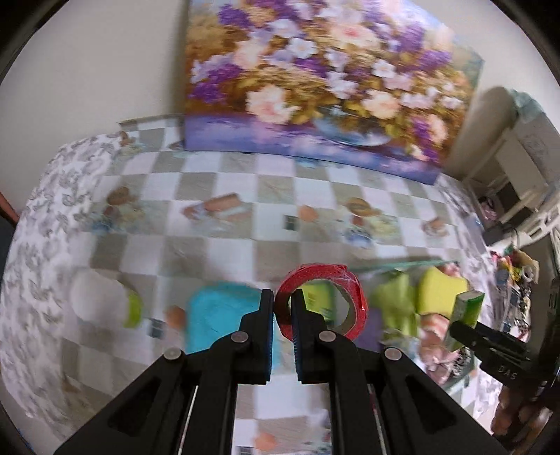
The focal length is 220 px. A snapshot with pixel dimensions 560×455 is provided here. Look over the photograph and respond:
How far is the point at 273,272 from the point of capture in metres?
0.29

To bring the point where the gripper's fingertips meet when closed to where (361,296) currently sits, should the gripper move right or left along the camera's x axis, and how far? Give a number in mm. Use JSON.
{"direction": "right", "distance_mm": 50}

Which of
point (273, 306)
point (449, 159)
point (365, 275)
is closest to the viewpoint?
point (273, 306)

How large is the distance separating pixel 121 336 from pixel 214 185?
0.28m

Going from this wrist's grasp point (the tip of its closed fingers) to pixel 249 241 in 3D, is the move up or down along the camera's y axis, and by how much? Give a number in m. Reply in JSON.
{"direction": "up", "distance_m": 0.034}

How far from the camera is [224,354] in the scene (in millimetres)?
67

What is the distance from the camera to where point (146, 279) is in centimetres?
25.4

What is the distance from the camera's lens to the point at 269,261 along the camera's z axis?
0.973 feet

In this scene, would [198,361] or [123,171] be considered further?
[123,171]

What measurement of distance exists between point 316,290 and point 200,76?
376 millimetres

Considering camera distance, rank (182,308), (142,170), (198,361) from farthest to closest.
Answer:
(142,170) → (182,308) → (198,361)

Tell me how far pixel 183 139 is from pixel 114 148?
0.18 metres

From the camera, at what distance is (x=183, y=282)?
0.26 m

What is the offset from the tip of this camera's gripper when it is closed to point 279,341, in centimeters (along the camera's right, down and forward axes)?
(0.1, 9.3, 12.0)

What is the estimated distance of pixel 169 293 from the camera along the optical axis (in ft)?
0.83

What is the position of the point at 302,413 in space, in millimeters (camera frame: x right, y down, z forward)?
(30, 223, 210)

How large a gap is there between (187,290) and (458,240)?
0.57 meters

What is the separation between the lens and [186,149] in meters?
0.36

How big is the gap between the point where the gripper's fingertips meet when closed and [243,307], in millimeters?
62

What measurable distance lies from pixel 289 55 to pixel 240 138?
17.4cm

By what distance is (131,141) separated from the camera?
13.96 inches

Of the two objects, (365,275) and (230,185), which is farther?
(230,185)

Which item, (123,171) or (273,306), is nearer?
(273,306)

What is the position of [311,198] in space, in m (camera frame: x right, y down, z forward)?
(0.055, -0.070, 0.354)

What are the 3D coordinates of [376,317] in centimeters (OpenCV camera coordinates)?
(12.9, 10.2, 24.9)

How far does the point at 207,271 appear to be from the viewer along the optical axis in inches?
10.86

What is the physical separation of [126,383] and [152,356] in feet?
0.22
